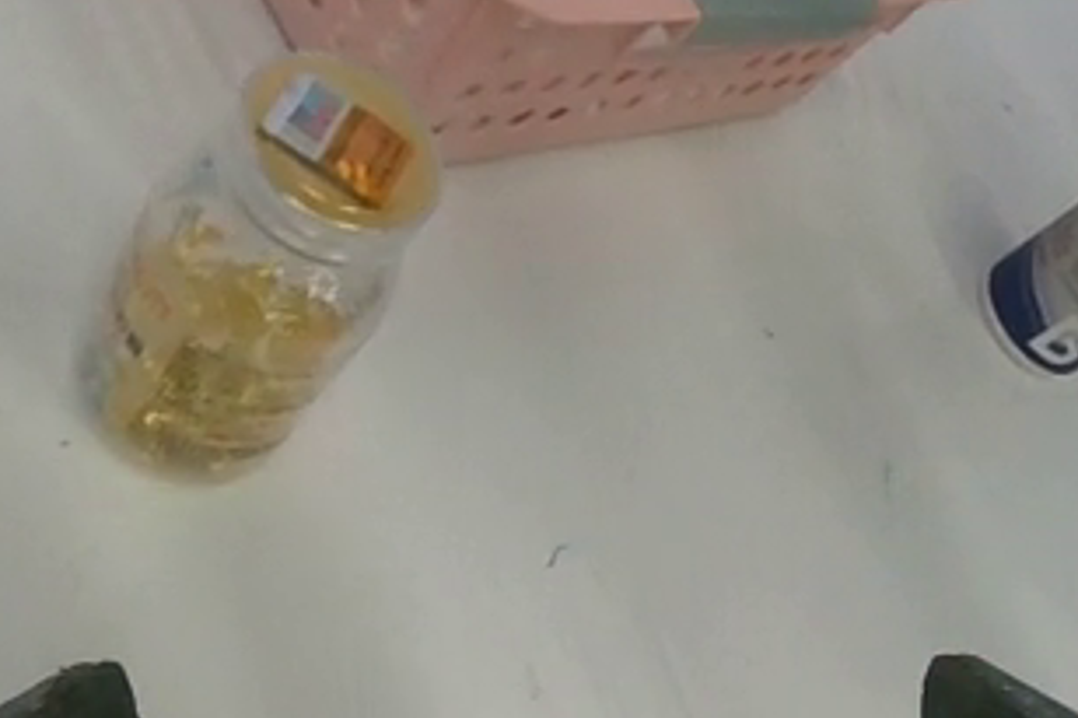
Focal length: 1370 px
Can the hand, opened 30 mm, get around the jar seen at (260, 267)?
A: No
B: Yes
A
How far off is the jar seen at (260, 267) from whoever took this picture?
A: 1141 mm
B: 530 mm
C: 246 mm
C
